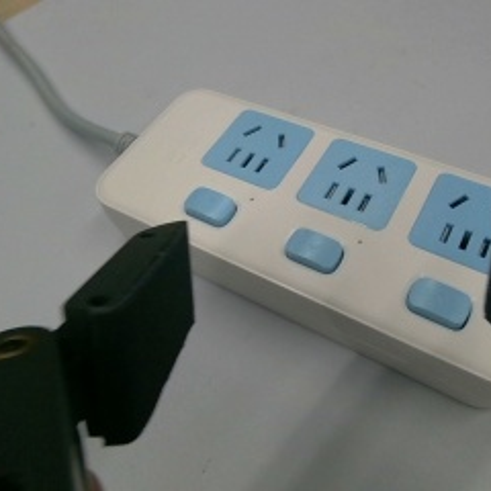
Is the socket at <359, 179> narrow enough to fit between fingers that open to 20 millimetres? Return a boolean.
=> False
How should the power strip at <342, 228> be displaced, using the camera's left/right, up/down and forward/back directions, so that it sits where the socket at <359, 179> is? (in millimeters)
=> Right by 7 millimetres, then up by 18 millimetres, then forward by 10 millimetres
